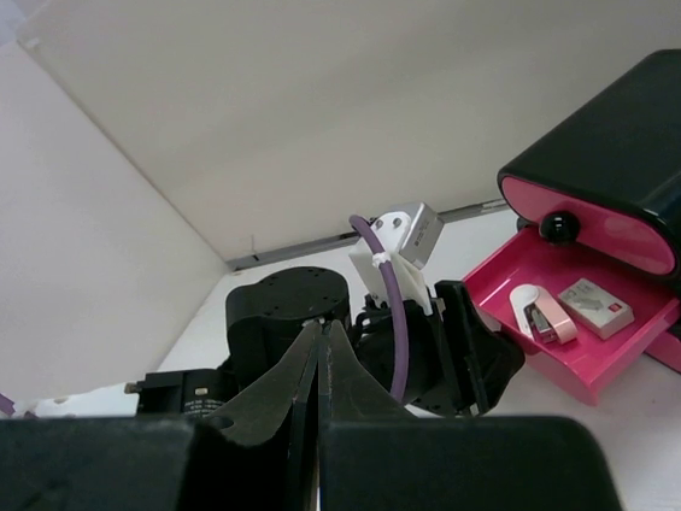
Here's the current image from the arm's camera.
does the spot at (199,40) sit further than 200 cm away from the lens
Nope
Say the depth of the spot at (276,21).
67.7 cm
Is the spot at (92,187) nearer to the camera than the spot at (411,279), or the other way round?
The spot at (411,279)
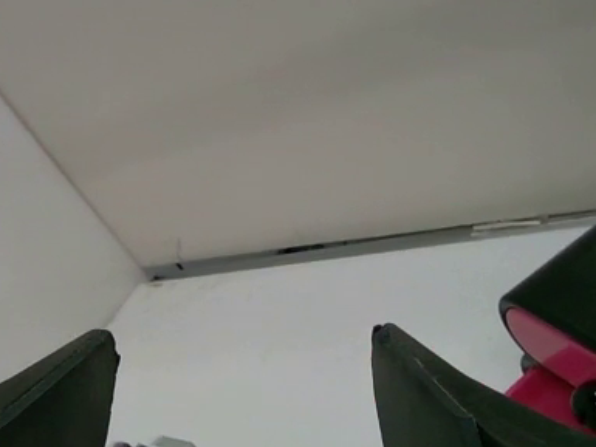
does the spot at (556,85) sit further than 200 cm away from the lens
Nope
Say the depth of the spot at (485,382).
57.9 cm
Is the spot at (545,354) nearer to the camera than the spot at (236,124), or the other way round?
The spot at (545,354)
